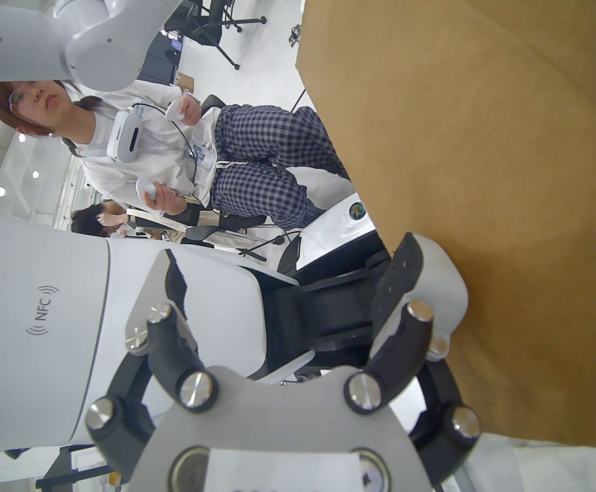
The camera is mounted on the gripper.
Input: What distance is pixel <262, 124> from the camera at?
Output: approximately 27.4 in
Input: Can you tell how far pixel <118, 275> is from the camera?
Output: approximately 8.2 in
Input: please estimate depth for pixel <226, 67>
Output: approximately 96.2 in
